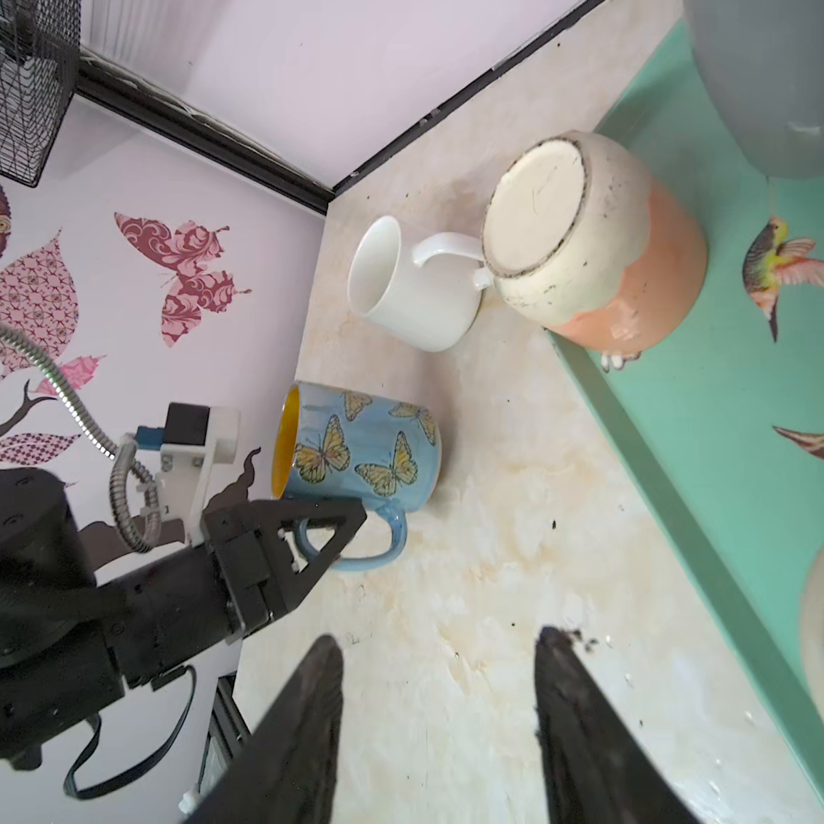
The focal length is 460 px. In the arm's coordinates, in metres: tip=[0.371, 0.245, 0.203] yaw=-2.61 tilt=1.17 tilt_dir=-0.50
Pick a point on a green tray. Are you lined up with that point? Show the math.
Green tray: pixel (748, 502)
Where the gripper would land if lowered straight down: (751, 635)
Error right in the image ≈ 0.012 m
Error up in the image ≈ 0.051 m
Image right, in the arm's axes = (cos(yaw), sin(yaw)) = (cos(-2.61), sin(-2.61)) = (-0.862, -0.507)
Image up, in the arm's axes = (-sin(yaw), cos(yaw)) = (0.507, -0.862)
Move = error right × image right + error up × image up = 0.012 × (-0.862, -0.507) + 0.051 × (0.507, -0.862) = (0.016, -0.050) m
Goal = tip + move = (0.371, 0.245) + (0.016, -0.050) = (0.387, 0.195) m
Length of the move = √(0.016² + (-0.050)²) = 0.052 m
Lined up (within 0.02 m)? 0.052 ≥ 0.02, so no
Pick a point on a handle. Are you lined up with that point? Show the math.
Handle: pixel (441, 244)
Where the gripper would land if lowered straight down: (751, 635)
Error right in the image ≈ -0.111 m
Error up in the image ≈ 0.237 m
Image right, in the arm's axes = (cos(yaw), sin(yaw)) = (cos(-2.61), sin(-2.61)) = (-0.862, -0.507)
Image up, in the arm's axes = (-sin(yaw), cos(yaw)) = (0.507, -0.862)
Move = error right × image right + error up × image up = -0.111 × (-0.862, -0.507) + 0.237 × (0.507, -0.862) = (0.216, -0.148) m
Goal = tip + move = (0.371, 0.245) + (0.216, -0.148) = (0.587, 0.097) m
Length of the move = √(0.216² + (-0.148)²) = 0.262 m
Lined up (within 0.02 m)? 0.262 ≥ 0.02, so no
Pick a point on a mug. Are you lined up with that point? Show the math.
Mug: pixel (414, 284)
Where the gripper would land if lowered straight down: (751, 635)
Error right in the image ≈ -0.144 m
Error up in the image ≈ 0.224 m
Image right, in the arm's axes = (cos(yaw), sin(yaw)) = (cos(-2.61), sin(-2.61)) = (-0.862, -0.507)
Image up, in the arm's axes = (-sin(yaw), cos(yaw)) = (0.507, -0.862)
Move = error right × image right + error up × image up = -0.144 × (-0.862, -0.507) + 0.224 × (0.507, -0.862) = (0.238, -0.120) m
Goal = tip + move = (0.371, 0.245) + (0.238, -0.120) = (0.609, 0.125) m
Length of the move = √(0.238² + (-0.120)²) = 0.267 m
Lined up (within 0.02 m)? 0.267 ≥ 0.02, so no
